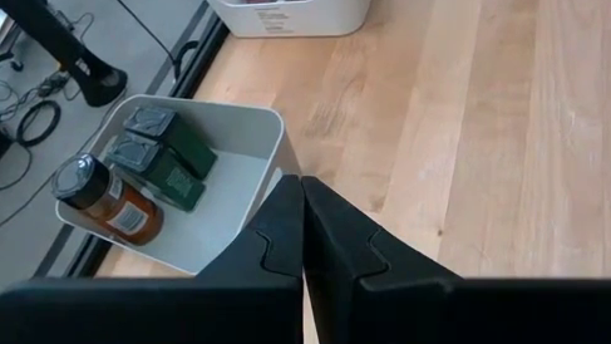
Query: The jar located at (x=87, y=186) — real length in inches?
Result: 4.3 inches
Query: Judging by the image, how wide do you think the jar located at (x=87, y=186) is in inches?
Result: 1.5 inches
